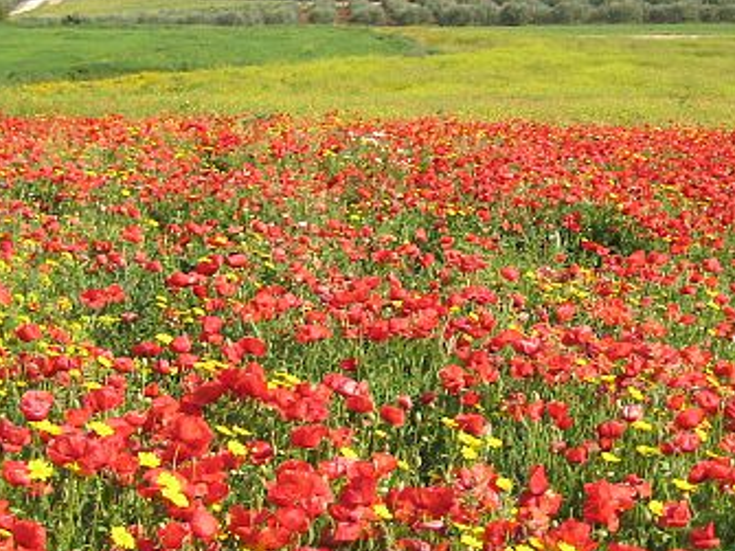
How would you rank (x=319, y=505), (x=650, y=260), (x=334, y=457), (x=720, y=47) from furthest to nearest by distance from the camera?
(x=720, y=47)
(x=650, y=260)
(x=334, y=457)
(x=319, y=505)

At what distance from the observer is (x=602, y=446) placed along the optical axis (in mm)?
4868

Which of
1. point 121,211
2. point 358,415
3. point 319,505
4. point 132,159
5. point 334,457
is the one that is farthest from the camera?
point 132,159

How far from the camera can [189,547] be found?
10.6ft

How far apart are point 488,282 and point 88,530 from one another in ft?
14.3

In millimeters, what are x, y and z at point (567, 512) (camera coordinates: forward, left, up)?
(4464, -801, -951)

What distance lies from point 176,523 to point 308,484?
0.39m

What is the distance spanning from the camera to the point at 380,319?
18.9 ft

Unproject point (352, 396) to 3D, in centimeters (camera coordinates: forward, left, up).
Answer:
(447, 6, -48)

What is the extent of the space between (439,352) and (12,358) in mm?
2136

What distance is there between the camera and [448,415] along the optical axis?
542cm

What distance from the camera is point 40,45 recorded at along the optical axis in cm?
5216

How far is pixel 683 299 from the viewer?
25.8 ft

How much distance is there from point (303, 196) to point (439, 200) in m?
1.22

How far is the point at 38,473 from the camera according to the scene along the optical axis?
361cm

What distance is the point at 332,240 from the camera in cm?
856

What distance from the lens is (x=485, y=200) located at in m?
10.3

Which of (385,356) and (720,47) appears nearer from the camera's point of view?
(385,356)

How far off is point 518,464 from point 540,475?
111 cm

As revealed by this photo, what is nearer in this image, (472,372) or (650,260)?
(472,372)

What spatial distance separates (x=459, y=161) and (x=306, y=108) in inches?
458

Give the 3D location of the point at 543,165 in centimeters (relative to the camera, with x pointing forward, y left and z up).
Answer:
(1169, -181, 111)

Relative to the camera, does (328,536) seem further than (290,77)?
No
